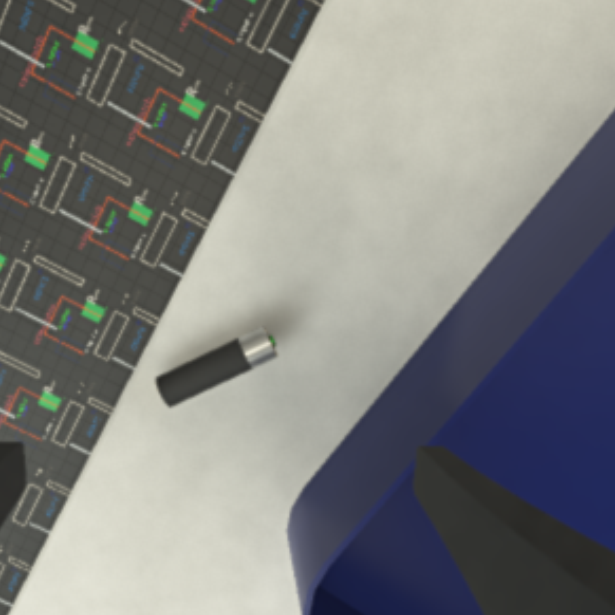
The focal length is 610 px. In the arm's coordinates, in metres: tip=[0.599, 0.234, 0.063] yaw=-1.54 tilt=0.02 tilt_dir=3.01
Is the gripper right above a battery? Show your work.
Battery: pixel (216, 366)
Going straight down, the gripper lands at: (221, 366)
Gap right in the image ≈ -0.002 m
Gap up in the image ≈ -0.001 m
Image right, in the arm's axes = (cos(yaw), sin(yaw)) = (cos(-1.54), sin(-1.54)) = (0.031, -1.000)
Image up, in the arm's axes = (-sin(yaw), cos(yaw)) = (1.000, 0.031)
Move = gap right · image right + gap up · image up = -0.002 · (0.031, -1.000) + (-0.001) · (1.000, 0.031) = (-0.001, 0.002) m
Target = tip + move = (0.599, 0.234) + (-0.001, 0.002) = (0.598, 0.236) m
Distance to move = √((-0.001)² + 0.002²) = 0.002 m
Lined up (within 0.02 m)? 0.002 < 0.02, so yes
